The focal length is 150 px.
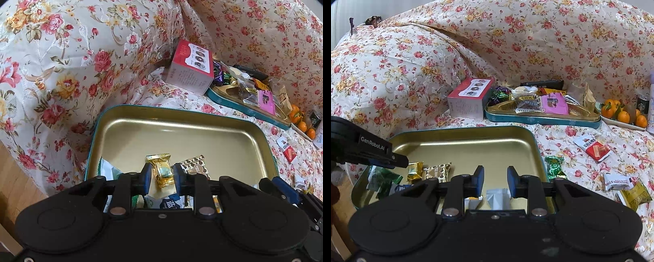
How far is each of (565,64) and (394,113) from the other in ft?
1.587

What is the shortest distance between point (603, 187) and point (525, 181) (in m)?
0.190

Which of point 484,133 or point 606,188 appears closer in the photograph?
point 606,188

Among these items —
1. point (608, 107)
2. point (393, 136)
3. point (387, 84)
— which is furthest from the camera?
point (608, 107)

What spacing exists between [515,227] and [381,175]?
0.257 m

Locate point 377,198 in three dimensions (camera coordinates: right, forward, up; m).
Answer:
(-0.206, 0.180, -0.116)

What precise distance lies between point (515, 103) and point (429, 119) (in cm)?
24.1

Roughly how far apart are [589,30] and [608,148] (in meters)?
0.328

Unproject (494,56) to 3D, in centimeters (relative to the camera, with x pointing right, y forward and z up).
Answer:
(-0.6, 46.3, 25.5)

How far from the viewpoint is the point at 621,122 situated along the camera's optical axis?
31.2 cm

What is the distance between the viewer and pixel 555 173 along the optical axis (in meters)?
0.214

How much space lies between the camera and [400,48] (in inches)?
11.61

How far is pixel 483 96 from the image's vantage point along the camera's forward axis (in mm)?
366

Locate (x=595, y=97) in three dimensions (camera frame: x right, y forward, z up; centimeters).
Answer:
(34.9, 43.8, 12.1)

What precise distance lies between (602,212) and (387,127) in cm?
36.1

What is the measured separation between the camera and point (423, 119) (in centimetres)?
37.1

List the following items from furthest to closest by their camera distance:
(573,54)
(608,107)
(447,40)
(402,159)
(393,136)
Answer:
1. (447,40)
2. (573,54)
3. (608,107)
4. (393,136)
5. (402,159)

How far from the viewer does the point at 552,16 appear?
0.304 meters

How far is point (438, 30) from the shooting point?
402 mm

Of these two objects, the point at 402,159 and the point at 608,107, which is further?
the point at 608,107

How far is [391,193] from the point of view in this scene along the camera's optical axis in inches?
6.80

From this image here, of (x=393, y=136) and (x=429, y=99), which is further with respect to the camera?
(x=429, y=99)

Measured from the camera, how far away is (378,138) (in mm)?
117
